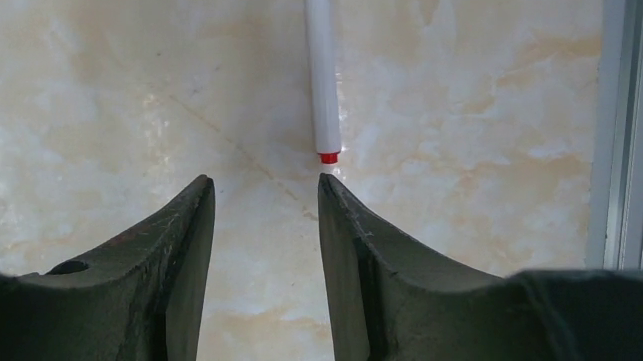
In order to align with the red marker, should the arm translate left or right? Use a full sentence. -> To grasp the red marker, the jaws have to slide right.
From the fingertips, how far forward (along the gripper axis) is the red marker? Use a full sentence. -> For the fingertips to be even with the red marker, the arm must advance 5.3 cm.
